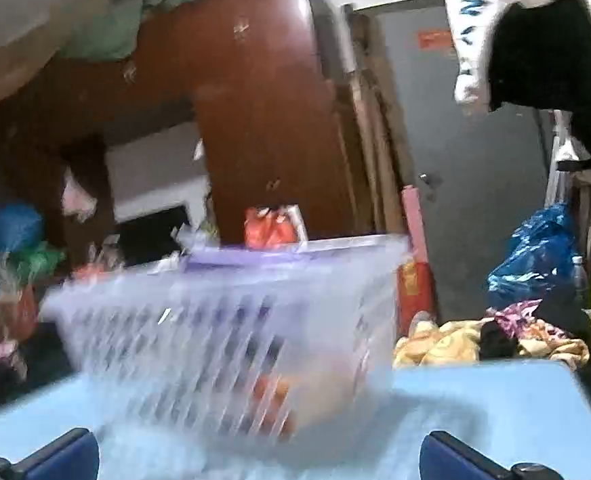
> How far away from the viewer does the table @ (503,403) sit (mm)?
Close to 347 millimetres.
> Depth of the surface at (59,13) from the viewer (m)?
3.035 metres from the camera.
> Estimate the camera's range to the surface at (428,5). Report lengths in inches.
It's roughly 108.4 inches from the lens.
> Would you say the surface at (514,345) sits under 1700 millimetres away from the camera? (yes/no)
yes
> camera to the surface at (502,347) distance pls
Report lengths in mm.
Roughly 1123 millimetres from the viewpoint.
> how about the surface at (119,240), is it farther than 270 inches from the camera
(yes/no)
no
